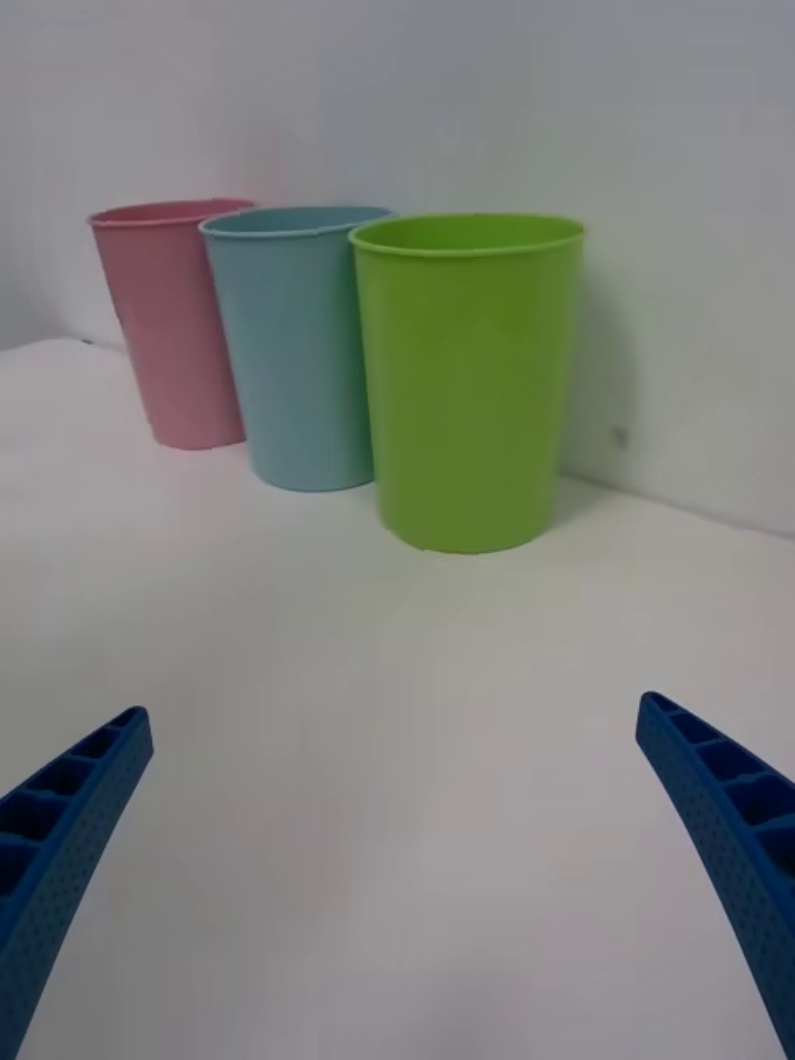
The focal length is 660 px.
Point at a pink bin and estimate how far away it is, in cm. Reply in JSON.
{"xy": [158, 277], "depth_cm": 58.5}
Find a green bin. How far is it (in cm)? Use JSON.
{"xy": [467, 348], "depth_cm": 41.6}
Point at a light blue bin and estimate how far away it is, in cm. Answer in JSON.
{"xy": [289, 303], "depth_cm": 50.3}
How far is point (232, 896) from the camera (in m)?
0.292
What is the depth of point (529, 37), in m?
0.455
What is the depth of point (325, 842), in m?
0.312
